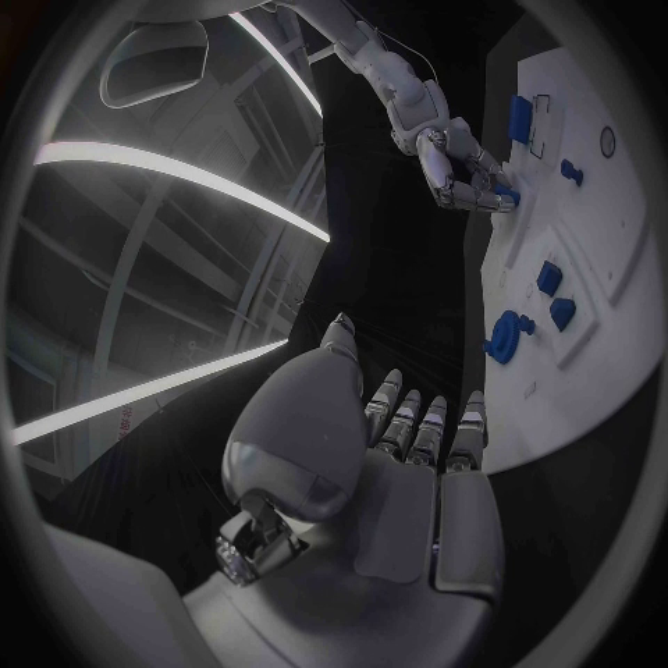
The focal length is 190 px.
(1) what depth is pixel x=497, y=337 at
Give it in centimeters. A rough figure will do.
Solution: Approximately 17 cm.
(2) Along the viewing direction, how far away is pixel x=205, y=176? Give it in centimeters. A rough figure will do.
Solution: Approximately 99 cm.
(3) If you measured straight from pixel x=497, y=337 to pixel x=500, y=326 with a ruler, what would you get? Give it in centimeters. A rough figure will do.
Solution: Approximately 1 cm.
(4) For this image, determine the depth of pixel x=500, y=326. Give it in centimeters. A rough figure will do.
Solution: Approximately 17 cm.
